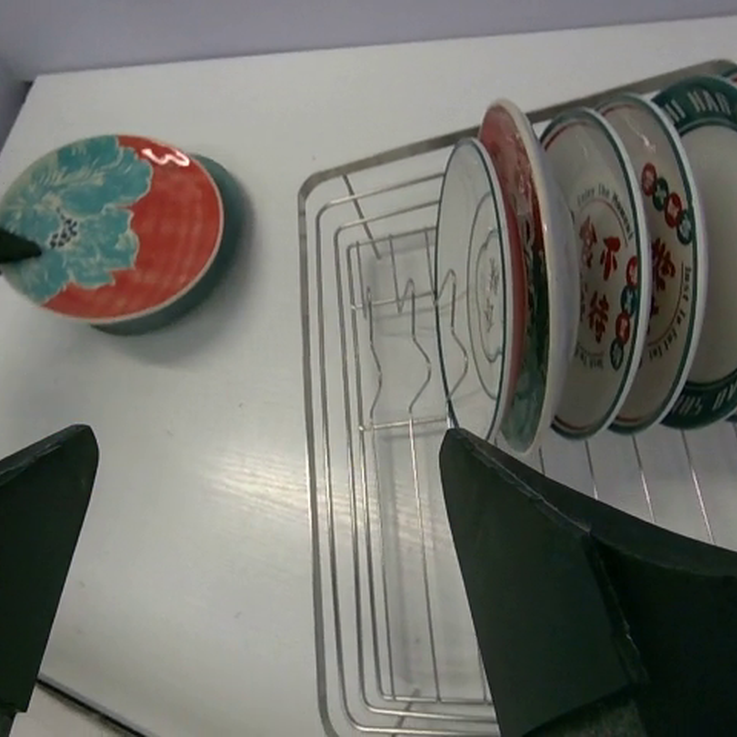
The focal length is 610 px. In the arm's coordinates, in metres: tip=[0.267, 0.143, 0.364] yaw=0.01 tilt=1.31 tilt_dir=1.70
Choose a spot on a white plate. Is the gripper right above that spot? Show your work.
White plate: at (676, 215)
Where the gripper would land: (468, 565)
Error right in the image ≈ 0.138 m
Error up in the image ≈ 0.135 m
Image right, in the arm's axes = (cos(yaw), sin(yaw)) = (cos(0.01), sin(0.01)) = (1.000, 0.010)
Image up, in the arm's axes = (-sin(yaw), cos(yaw)) = (-0.010, 1.000)
Move = error right · image right + error up · image up = 0.138 · (1.000, 0.010) + 0.135 · (-0.010, 1.000) = (0.137, 0.136) m
Target = tip + move = (0.267, 0.143) + (0.137, 0.136) = (0.404, 0.279) m
Length of the move = √(0.137² + 0.136²) = 0.193 m
Lined up (within 0.02 m)? 0.193 ≥ 0.02, so no
